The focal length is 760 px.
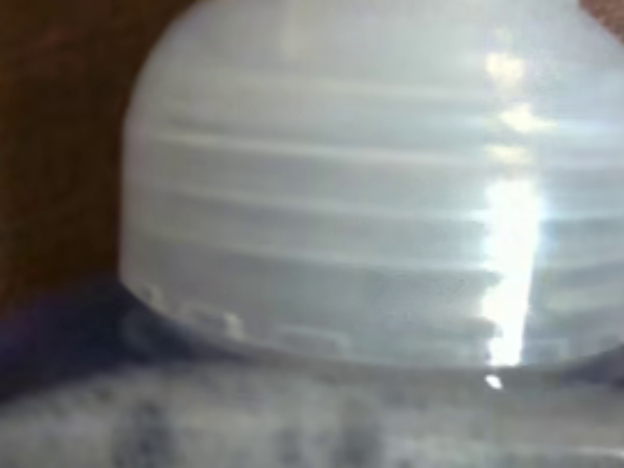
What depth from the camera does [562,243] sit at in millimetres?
73

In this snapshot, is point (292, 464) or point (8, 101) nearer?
point (292, 464)

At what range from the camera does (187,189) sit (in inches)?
2.89

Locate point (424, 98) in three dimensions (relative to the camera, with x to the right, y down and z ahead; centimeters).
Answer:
(1.0, -1.2, 6.9)

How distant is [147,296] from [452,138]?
0.111ft

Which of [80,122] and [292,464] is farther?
[80,122]

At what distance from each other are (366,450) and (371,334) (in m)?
0.01

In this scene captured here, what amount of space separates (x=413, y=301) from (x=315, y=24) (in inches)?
1.07

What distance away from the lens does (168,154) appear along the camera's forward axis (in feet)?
0.25

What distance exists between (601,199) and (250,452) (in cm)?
4.3

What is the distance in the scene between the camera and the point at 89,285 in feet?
0.28

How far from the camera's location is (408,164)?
0.07 metres

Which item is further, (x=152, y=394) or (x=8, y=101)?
(x=8, y=101)

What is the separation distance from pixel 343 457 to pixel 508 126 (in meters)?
0.03

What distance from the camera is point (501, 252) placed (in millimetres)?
70

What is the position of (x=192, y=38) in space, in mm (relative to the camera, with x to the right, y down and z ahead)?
(-12, -19, 77)

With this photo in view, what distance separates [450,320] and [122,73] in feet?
0.14

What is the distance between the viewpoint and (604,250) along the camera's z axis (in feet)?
0.25

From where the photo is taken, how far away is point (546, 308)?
7.3cm

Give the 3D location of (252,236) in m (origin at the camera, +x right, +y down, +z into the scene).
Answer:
(-0.005, 0.000, 0.071)

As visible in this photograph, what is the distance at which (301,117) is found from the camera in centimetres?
7.0
